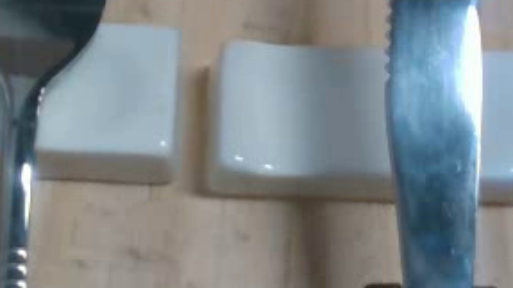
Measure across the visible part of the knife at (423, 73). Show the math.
Real size ≈ 1.5 cm
Edge pixels: (388, 73), (481, 73)
Size in the image = 481 - 388 = 93 px
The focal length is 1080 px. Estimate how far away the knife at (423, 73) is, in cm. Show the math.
Distance = focal length * real size / size in the image = 1080 * 1.5 / 93 = 17.4 cm
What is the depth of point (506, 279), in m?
0.240
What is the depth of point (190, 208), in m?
0.240
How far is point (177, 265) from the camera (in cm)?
23.6
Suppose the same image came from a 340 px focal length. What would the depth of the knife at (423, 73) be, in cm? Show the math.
Distance = focal length * real size / size in the image = 340 * 1.5 / 93 = 5.5 cm
